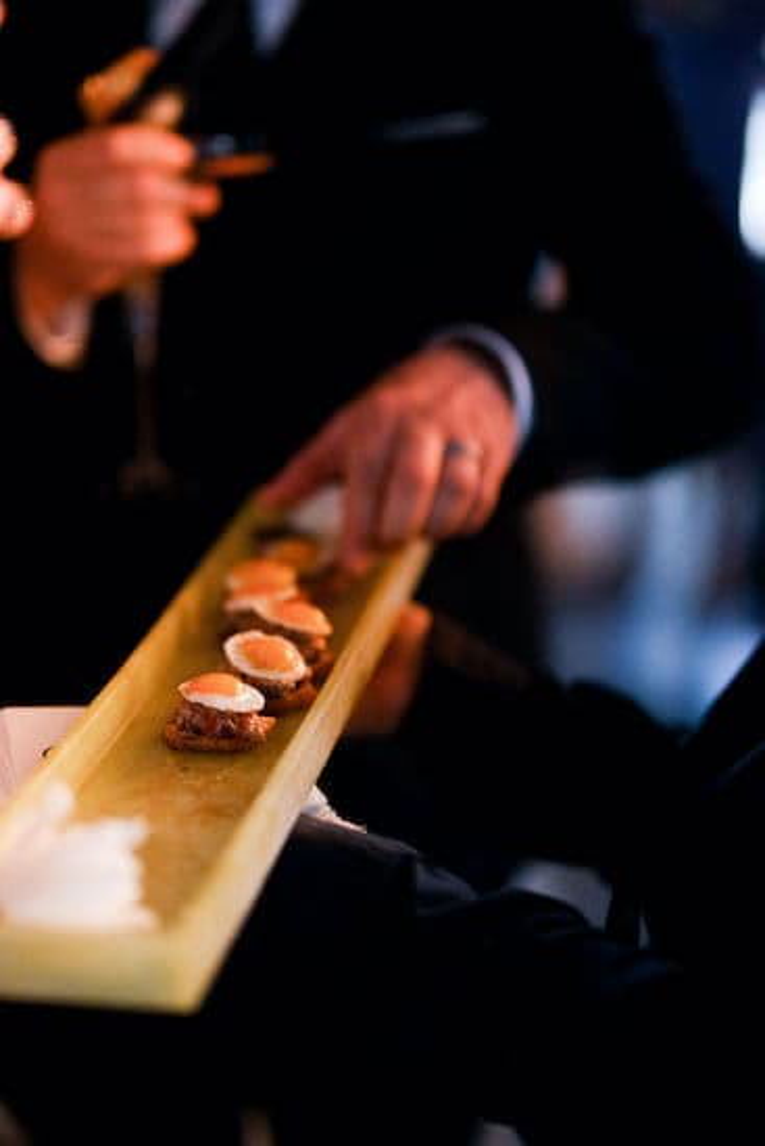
The hors d'oeuvre on tray at [217, 715] sits 27.8 in from the camera.
The white shirt cuff at [503, 361] appears at a camera distance of 39.3 in.
Measured from the camera, the champagne flute is 41.0 in away.
The surface at [126, 251] is at a depth of 36.4 in.
